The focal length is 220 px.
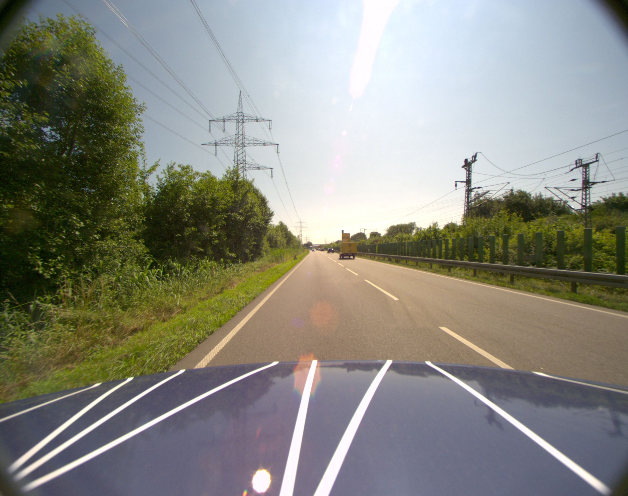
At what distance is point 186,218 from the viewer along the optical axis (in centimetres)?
1017

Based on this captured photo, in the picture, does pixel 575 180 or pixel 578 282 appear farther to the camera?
pixel 575 180

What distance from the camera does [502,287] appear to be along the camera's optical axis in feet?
26.7

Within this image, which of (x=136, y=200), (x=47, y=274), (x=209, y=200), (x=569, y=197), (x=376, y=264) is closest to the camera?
(x=47, y=274)

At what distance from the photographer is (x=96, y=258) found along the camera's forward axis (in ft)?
21.9

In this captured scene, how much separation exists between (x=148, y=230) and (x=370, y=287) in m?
10.1

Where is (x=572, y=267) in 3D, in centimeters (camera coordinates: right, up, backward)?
(1043, -68, -893)

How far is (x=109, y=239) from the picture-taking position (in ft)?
24.9

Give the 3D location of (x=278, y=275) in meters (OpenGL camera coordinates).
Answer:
(-2.21, -1.51, -13.09)

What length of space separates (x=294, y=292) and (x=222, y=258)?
8970 millimetres

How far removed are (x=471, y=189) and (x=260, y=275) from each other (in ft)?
79.2

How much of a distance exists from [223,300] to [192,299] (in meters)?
1.02

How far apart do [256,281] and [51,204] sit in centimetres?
723

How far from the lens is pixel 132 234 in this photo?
9207mm

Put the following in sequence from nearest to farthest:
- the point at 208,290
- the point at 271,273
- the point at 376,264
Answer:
1. the point at 208,290
2. the point at 271,273
3. the point at 376,264

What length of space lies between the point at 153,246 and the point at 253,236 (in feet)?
38.3

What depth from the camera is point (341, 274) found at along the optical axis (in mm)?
13586

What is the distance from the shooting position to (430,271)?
13.4 m

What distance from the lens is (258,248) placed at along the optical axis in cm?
2439

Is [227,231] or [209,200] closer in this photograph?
[209,200]

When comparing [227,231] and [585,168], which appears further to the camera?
[585,168]

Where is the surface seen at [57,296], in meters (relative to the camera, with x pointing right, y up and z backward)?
(-6.22, -1.11, -5.32)

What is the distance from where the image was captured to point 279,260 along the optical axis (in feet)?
81.2
